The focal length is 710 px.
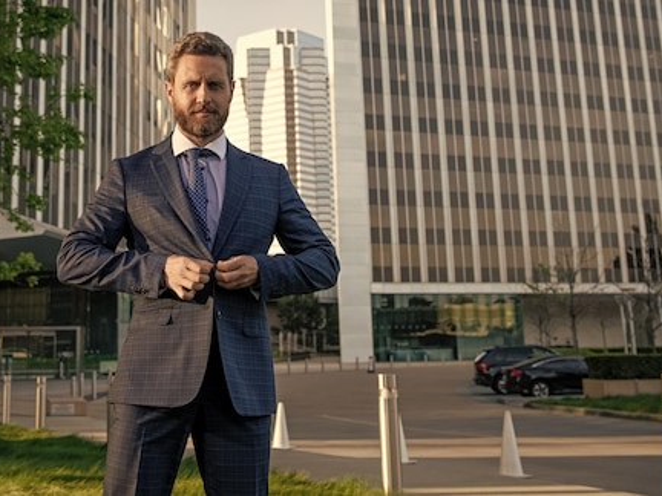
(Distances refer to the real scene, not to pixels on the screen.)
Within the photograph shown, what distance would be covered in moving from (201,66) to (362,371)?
43340 mm

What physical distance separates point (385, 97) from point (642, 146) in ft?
74.8

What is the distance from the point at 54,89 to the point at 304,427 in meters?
7.79

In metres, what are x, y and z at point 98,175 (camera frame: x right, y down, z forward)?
(-11.31, -3.55, 34.31)

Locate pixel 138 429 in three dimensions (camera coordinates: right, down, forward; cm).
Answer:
(-52, 49, 190)

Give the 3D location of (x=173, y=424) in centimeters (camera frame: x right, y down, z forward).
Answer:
(-42, 48, 191)

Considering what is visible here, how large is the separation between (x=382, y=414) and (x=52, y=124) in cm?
875

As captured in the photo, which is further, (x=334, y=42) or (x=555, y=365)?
(x=334, y=42)

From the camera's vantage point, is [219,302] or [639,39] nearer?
[219,302]

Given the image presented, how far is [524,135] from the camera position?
58851mm

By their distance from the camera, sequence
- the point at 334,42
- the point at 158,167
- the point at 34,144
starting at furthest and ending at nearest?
the point at 334,42 → the point at 34,144 → the point at 158,167

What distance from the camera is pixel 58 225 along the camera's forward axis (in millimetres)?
30192

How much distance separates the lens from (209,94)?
6.81ft

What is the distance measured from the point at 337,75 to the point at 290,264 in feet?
180

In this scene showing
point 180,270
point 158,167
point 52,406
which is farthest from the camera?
point 52,406

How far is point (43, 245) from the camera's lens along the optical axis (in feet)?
94.9

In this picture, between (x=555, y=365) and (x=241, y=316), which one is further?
(x=555, y=365)

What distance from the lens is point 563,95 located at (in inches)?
2369

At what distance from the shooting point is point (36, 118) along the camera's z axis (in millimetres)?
12046

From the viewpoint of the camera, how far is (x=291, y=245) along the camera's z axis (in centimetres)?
227

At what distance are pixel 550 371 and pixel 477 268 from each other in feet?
114

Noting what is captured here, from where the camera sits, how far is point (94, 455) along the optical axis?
7854mm

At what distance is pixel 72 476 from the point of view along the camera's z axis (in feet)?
19.6
